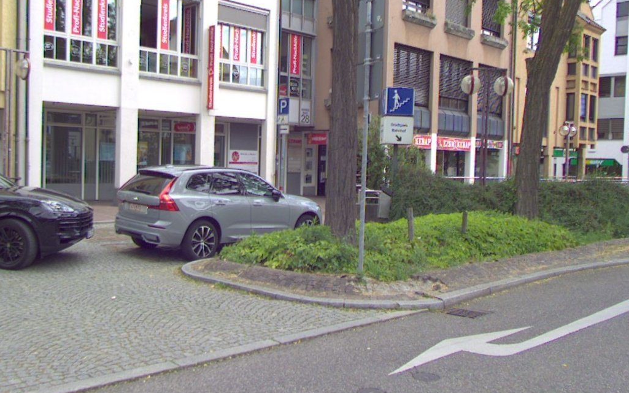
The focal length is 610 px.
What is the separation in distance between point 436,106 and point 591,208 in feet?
38.7

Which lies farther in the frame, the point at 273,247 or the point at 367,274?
the point at 273,247

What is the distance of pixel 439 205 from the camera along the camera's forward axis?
15.5 m

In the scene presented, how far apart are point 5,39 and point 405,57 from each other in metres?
17.4

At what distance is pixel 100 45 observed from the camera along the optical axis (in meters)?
18.9

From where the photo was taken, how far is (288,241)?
29.5ft

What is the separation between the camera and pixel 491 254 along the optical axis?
10.3 metres

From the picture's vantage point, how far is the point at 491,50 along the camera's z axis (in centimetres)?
2987

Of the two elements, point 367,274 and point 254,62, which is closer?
point 367,274

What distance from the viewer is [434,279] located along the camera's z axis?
832 centimetres

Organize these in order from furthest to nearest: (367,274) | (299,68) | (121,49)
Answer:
(299,68)
(121,49)
(367,274)

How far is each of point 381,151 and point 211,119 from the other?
6.00 m

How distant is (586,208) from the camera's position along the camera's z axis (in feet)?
51.7

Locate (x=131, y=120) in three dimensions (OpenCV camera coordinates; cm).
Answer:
(-582, -232, 1876)

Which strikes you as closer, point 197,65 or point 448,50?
point 197,65

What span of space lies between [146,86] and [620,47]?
44777 millimetres

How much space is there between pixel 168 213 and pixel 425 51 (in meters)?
18.8

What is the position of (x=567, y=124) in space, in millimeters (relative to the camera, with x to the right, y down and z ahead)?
(12325, -3432, 31562)

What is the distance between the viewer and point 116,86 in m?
18.4

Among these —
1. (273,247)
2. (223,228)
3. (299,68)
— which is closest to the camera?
(273,247)

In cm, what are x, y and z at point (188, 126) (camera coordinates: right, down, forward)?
(-466, -246, 2195)

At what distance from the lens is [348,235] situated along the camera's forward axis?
8618mm

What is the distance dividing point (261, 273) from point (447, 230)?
3.82 metres
